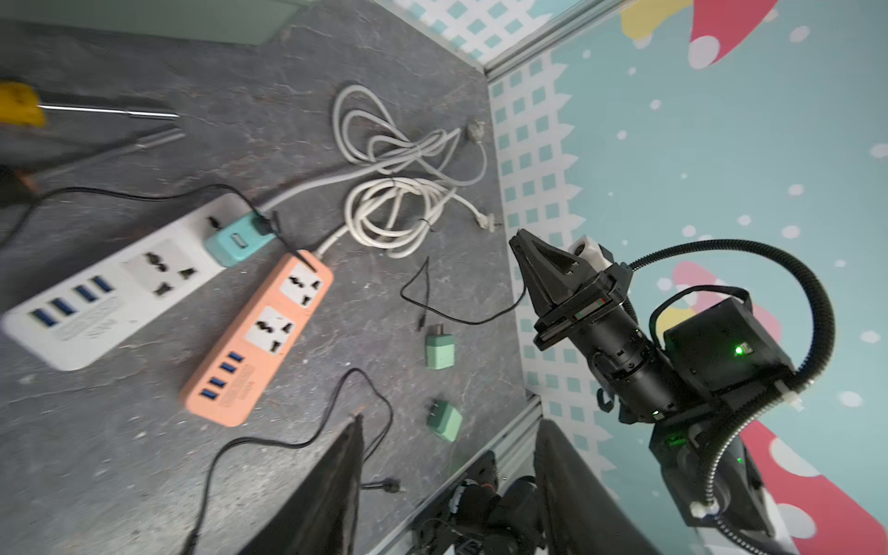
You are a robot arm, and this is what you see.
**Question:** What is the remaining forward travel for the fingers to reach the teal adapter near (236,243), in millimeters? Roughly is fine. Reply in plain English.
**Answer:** 161 millimeters or so.

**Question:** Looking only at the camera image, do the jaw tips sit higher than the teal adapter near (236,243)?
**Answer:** No.

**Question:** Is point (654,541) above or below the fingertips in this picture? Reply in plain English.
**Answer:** Point (654,541) appears below the fingertips in the picture.

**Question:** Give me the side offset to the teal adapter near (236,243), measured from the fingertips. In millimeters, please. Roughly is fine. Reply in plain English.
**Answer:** Estimate: 164 millimeters left.

